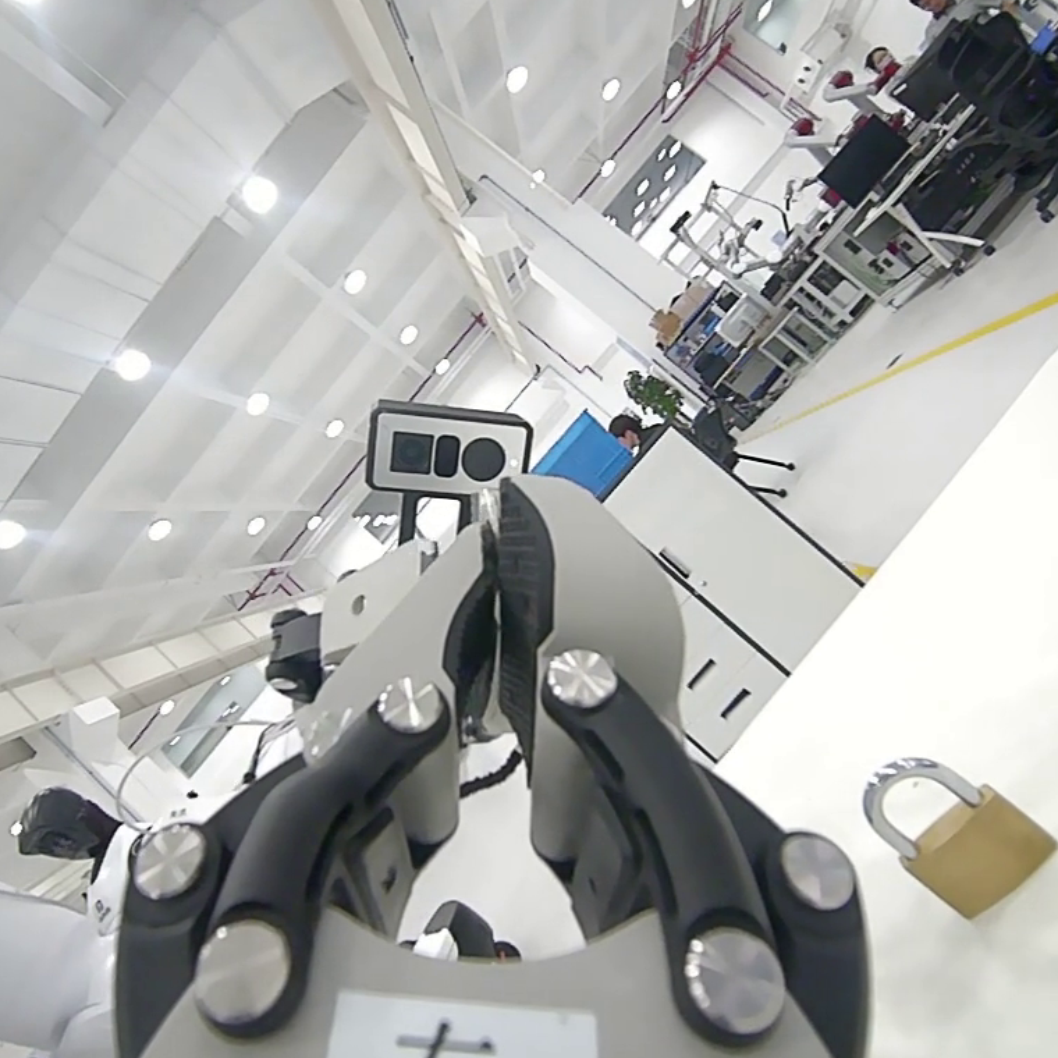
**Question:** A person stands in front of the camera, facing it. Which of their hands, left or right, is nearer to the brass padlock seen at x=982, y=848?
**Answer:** Left

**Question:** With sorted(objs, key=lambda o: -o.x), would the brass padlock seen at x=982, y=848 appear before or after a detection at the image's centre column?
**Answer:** Before

